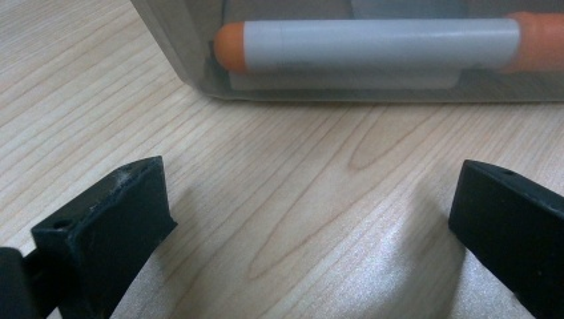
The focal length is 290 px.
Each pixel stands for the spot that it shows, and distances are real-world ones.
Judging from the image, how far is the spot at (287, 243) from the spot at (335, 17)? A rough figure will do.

72 millimetres

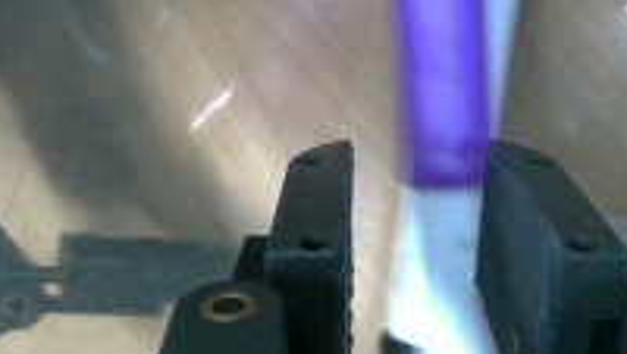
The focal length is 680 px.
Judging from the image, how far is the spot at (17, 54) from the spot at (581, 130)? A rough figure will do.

153 millimetres

